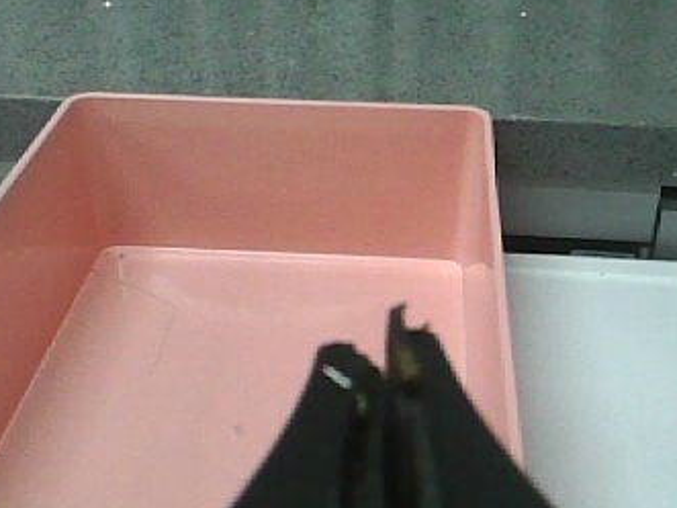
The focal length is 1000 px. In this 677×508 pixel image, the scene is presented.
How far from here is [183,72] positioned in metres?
0.613

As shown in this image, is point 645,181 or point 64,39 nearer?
point 645,181

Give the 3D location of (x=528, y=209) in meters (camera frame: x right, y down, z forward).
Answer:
(0.116, -0.027, 0.614)

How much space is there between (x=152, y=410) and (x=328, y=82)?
22.1 cm

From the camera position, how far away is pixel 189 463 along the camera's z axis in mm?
478

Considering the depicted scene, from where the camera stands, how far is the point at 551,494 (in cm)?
46.6

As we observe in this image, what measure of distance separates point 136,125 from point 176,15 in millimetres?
151

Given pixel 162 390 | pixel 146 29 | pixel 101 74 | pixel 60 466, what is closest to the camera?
pixel 60 466

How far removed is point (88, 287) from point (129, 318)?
40 mm

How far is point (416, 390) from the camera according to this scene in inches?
3.96

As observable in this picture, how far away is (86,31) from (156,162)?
5.50 inches

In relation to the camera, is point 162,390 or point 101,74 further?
point 101,74

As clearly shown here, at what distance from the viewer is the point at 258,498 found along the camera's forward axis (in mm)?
84

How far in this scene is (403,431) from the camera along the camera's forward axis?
94mm

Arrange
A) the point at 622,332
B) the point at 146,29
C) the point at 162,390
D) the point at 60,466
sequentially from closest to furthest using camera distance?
1. the point at 60,466
2. the point at 162,390
3. the point at 622,332
4. the point at 146,29

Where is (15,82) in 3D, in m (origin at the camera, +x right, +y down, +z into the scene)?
(-0.193, -0.102, 0.600)

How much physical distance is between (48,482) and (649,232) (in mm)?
368

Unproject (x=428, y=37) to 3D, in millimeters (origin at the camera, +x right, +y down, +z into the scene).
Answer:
(60, -143, 658)

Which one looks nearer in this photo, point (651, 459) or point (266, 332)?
point (651, 459)

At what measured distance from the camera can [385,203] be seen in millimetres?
586

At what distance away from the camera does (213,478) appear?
1.546 feet

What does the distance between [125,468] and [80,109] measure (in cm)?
20.4

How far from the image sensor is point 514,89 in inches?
23.44
